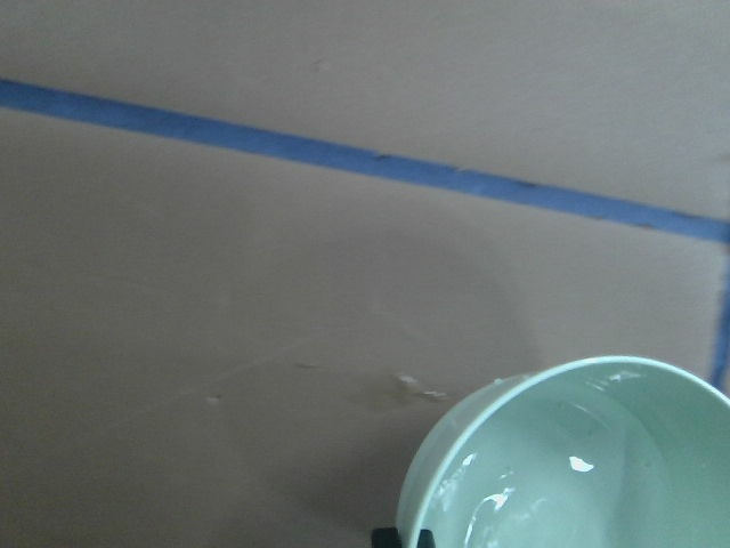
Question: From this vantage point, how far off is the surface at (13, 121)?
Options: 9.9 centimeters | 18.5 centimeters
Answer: 18.5 centimeters

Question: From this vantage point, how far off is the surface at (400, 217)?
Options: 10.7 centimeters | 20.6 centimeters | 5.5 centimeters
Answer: 20.6 centimeters

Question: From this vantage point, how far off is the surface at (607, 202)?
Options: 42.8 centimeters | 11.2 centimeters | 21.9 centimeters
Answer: 21.9 centimeters

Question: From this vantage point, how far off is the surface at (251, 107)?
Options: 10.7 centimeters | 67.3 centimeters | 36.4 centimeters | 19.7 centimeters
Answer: 19.7 centimeters

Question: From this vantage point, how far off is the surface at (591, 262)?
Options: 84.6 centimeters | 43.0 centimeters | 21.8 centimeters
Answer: 21.8 centimeters

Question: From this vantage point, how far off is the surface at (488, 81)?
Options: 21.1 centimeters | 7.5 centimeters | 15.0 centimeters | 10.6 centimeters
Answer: 21.1 centimeters

